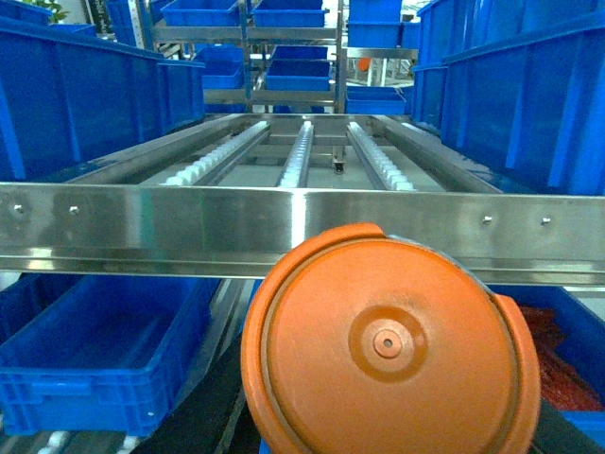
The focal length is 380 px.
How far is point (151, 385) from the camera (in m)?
0.689
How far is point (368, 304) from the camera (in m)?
0.065
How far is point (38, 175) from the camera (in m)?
0.439
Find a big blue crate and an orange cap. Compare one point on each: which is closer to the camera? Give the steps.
Big blue crate: at (95, 375), depth: about 66.3 cm
Orange cap: at (379, 349), depth: about 6.4 cm
Compare the depths: 6.4 < 66.3
Closer to the camera: orange cap
